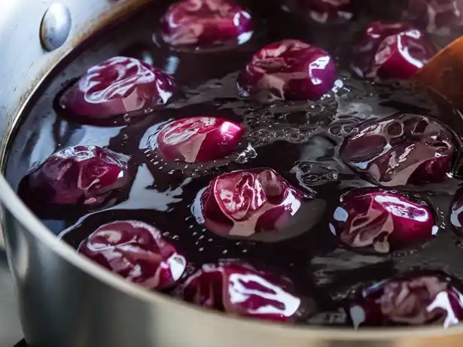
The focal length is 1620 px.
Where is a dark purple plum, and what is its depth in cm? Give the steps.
Position in the image: (242, 291)
Endpoints: (184, 281), (301, 302)
Size in the image = sqrt((301 - 184)**2 + (302 - 281)**2) = 119 px
Physical size ~ 4.0 cm
Depth = focal length * physical size / size in the image = 1620 * 4.0 / 119 = 54.5 cm
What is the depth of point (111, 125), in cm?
64.8
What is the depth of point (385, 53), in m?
0.67
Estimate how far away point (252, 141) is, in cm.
63.5
